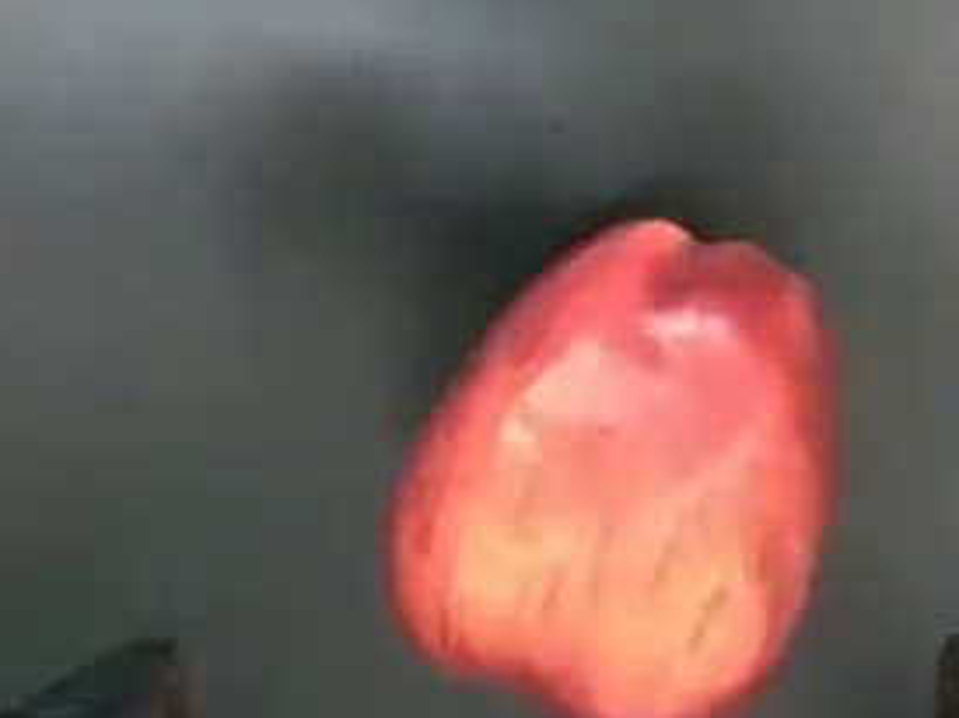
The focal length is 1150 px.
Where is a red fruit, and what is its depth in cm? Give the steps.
Pixel: (617, 481)
Endpoints: (535, 691), (742, 242)
Size in the image = √((742 − 535)² + (691 − 242)²) = 494 px
Actual size ≈ 6.6 cm
Depth = focal length × actual size ÷ size in the image = 1150 × 6.6 ÷ 494 = 15.4 cm
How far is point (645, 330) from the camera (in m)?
0.15
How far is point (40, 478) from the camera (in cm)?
23.0
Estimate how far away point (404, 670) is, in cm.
24.3
